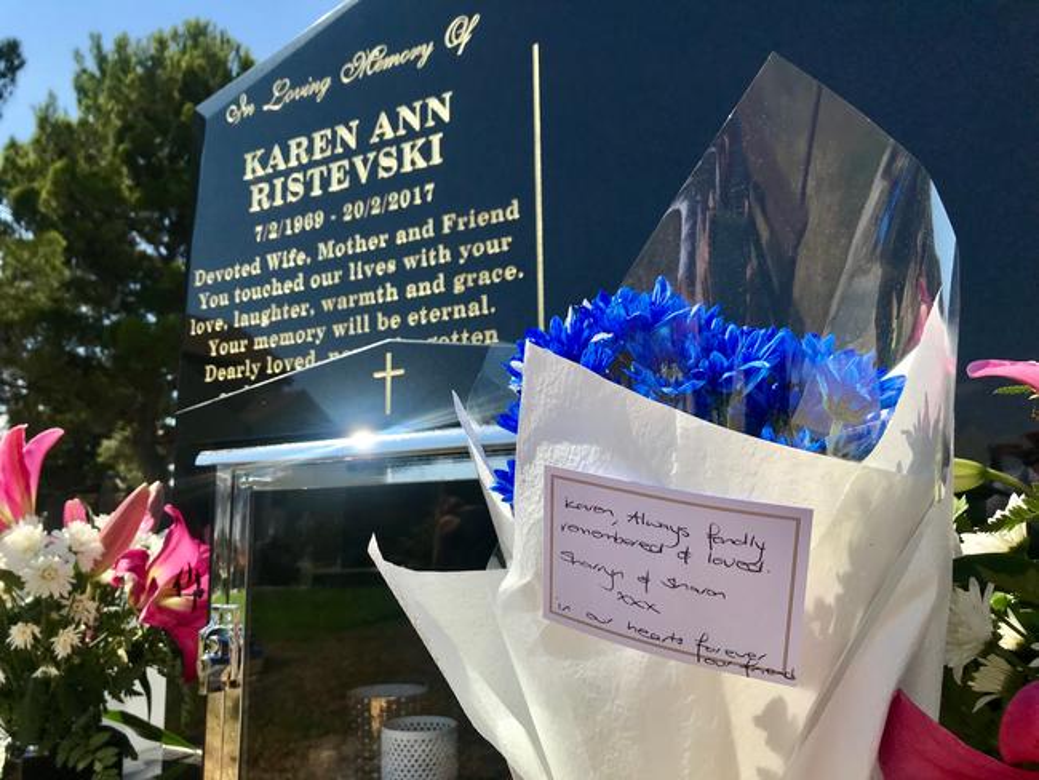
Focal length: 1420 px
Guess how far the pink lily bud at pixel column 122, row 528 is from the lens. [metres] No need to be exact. 1.05
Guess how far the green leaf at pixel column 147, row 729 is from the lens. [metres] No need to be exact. 1.11
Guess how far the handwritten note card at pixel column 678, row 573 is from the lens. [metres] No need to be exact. 0.62
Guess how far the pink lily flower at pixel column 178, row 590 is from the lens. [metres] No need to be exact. 1.07
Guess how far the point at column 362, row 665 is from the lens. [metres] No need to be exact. 0.96
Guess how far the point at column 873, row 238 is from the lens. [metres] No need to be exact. 0.65
